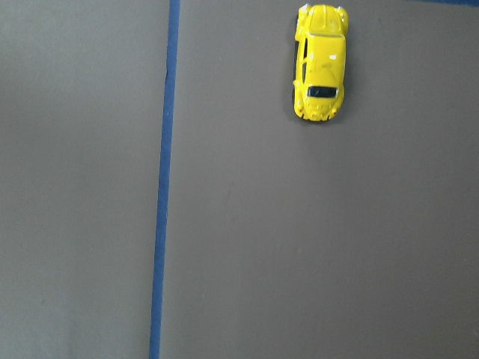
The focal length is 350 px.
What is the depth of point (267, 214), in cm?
34.5
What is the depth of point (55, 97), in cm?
34.1
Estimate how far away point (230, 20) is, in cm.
34.3
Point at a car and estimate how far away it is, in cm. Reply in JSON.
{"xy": [322, 24], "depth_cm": 31.7}
